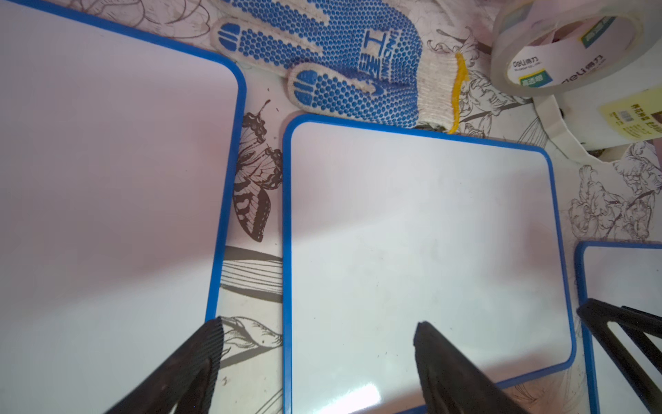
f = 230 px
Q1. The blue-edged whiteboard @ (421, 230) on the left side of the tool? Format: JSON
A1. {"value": false}

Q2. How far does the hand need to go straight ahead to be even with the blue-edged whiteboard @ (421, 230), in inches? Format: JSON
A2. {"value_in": 4.0}

